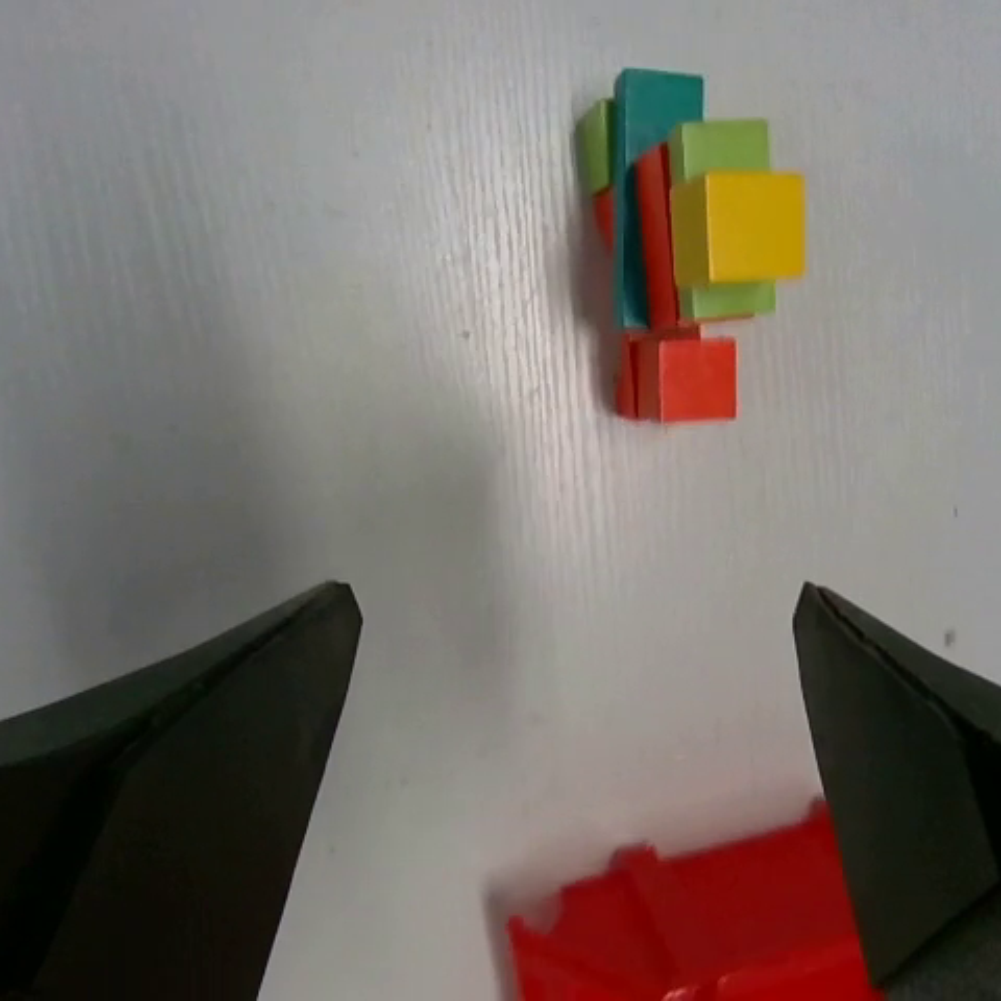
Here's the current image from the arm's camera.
[request] Tapping the yellow block at pixel (737, 220) on its right edge sends it which way, away from the centre or toward the centre of the image?
[reply] Toward the centre.
[request] Would the yellow block at pixel (737, 220) have to move leftward in the picture to reach its centre?
[reply] Yes.
